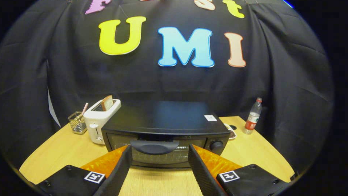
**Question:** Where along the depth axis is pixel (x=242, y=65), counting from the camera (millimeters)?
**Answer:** The range from the camera to pixel (x=242, y=65) is 782 mm.

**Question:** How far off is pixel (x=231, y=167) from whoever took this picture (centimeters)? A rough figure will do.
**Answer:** From the lens, pixel (x=231, y=167) is about 8 cm away.

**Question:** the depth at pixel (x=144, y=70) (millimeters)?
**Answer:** The camera is separated from pixel (x=144, y=70) by 696 mm.

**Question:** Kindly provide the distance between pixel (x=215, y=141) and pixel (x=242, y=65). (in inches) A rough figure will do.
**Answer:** Pixel (x=242, y=65) lies at a distance from pixel (x=215, y=141) of about 31 in.

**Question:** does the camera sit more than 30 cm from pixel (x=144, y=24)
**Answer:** Yep.

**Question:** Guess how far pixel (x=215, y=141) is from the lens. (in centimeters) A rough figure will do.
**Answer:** Along the camera's viewing axis, pixel (x=215, y=141) is 26 cm out.

